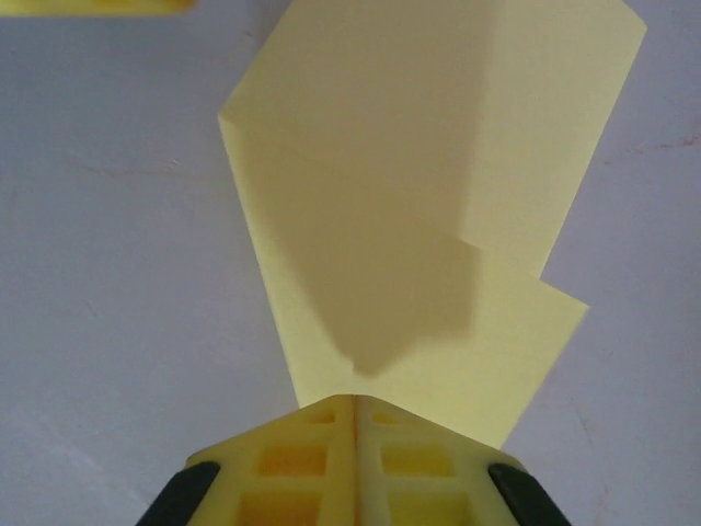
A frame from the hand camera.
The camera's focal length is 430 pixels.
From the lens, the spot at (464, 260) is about 4.9 inches away.
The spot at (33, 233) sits 4.5 inches from the camera.
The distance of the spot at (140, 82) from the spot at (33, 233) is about 2.0 inches.
